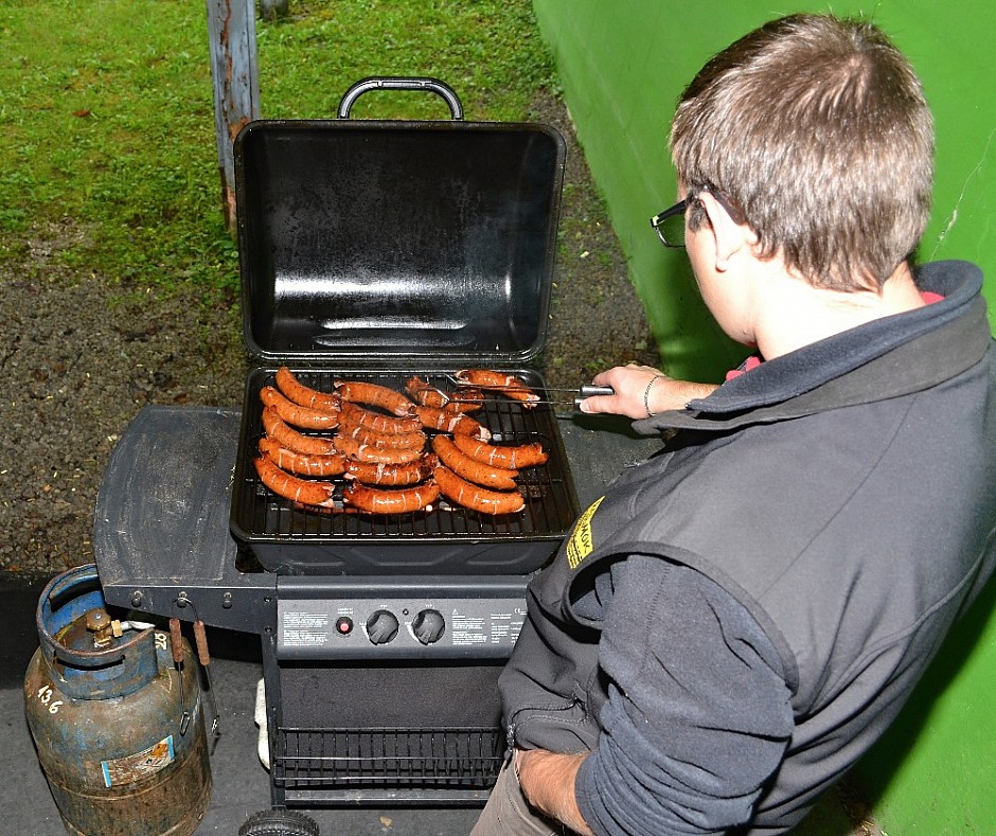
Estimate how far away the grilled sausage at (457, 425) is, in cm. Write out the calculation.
Edges: (415, 415), (490, 431)
Real span ≈ 24.9 cm
Span in the image = √((490 − 415)² + (431 − 415)²) = 77 px
Focal length ≈ 940 px
Depth = focal length × real span / span in the image = 940 × 24.9 / 77 = 304.0 cm
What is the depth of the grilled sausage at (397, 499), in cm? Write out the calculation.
Edges: (343, 500), (438, 496)
Real span ≈ 27.8 cm
Span in the image = √((438 − 343)² + (500 − 496)²) = 95 px
Depth = focal length × real span / span in the image = 940 × 27.8 / 95 = 275.1 cm
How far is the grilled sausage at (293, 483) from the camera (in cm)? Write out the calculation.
Edges: (256, 470), (333, 501)
Real span ≈ 24.1 cm
Span in the image = √((333 − 256)² + (501 − 470)²) = 83 px
Depth = focal length × real span / span in the image = 940 × 24.1 / 83 = 272.9 cm
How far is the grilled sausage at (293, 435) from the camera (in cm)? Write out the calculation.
Edges: (262, 413), (335, 452)
Real span ≈ 25.6 cm
Span in the image = √((335 − 262)² + (452 − 413)²) = 83 px
Depth = focal length × real span / span in the image = 940 × 25.6 / 83 = 289.9 cm
